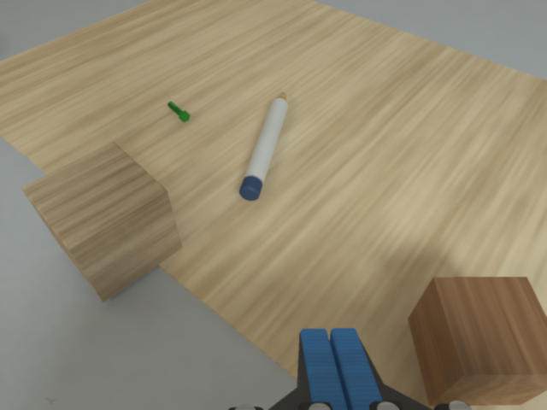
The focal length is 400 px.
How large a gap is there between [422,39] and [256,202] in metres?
0.216

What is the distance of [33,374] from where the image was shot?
0.149 m

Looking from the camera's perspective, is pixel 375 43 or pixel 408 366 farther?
pixel 375 43

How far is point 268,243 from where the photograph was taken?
18.7 cm

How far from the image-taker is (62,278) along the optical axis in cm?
17.5

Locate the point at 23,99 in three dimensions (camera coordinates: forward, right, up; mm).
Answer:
(258, -162, 68)

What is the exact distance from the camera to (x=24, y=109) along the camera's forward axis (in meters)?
0.251

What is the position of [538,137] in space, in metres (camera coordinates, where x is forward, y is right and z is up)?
(0.242, 0.160, 0.041)

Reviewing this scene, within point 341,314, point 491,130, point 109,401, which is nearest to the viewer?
point 109,401

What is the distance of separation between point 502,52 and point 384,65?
0.329 feet

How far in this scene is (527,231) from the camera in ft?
0.638

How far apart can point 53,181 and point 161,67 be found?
158 mm

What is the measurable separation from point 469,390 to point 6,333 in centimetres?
17.2

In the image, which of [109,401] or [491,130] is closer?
[109,401]

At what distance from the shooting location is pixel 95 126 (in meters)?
0.241

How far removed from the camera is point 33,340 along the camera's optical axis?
0.516ft

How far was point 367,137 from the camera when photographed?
239 mm

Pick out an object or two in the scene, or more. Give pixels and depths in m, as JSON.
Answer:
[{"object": "pen", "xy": [264, 149], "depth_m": 0.215}, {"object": "block", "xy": [107, 218], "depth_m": 0.144}, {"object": "bolt", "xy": [179, 112], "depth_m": 0.245}, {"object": "cube", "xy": [480, 341], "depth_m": 0.124}]
